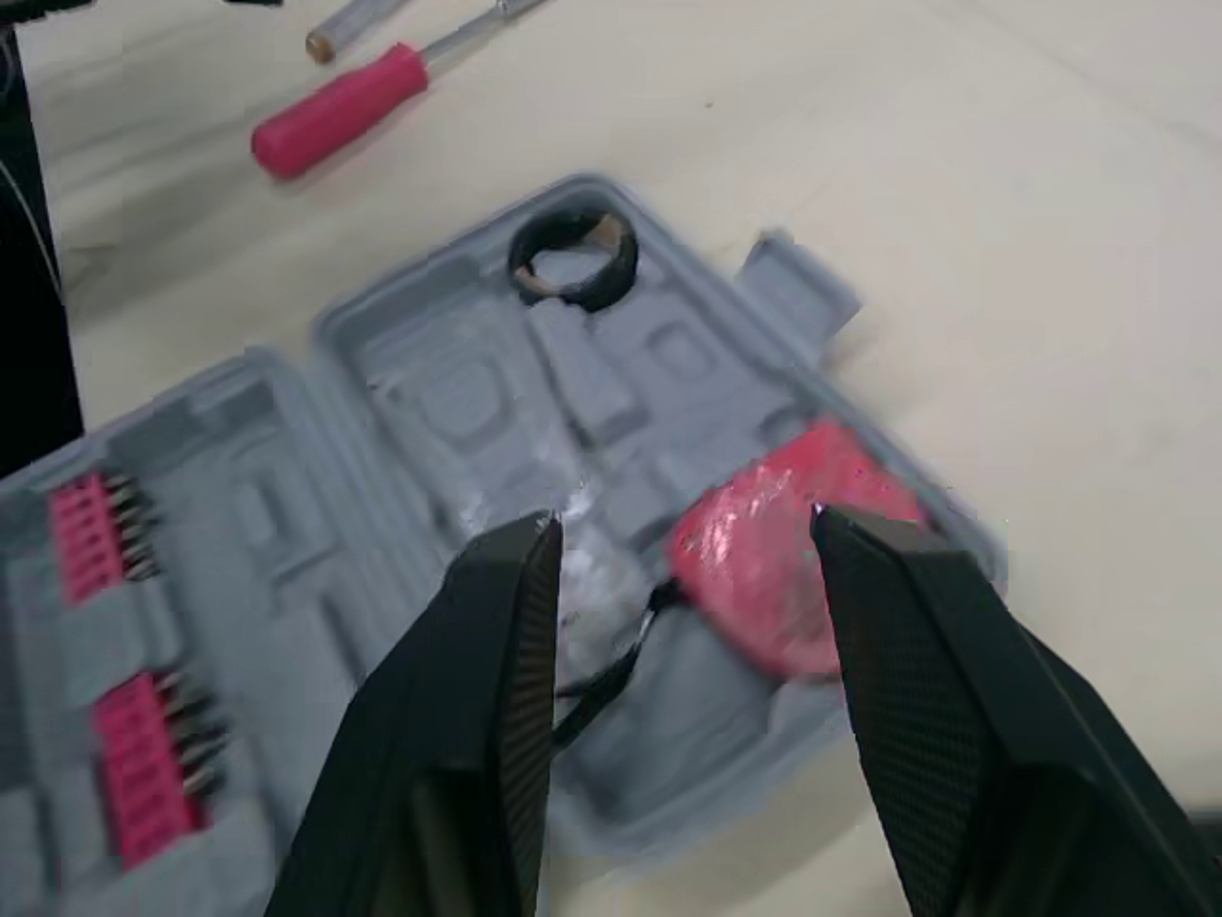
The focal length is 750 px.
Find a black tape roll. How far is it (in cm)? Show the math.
Position in the image: (558, 230)
Endpoints: (511, 250), (636, 266)
Size in pixels = √((636 − 511)² + (266 − 250)²) = 126 px
Physical size ≈ 4.5 cm
Distance = focal length × physical size / size in pixels = 750 × 4.5 / 126 = 26.8 cm
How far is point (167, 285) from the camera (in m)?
0.310
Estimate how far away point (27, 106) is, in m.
0.408
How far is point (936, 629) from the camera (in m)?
0.068
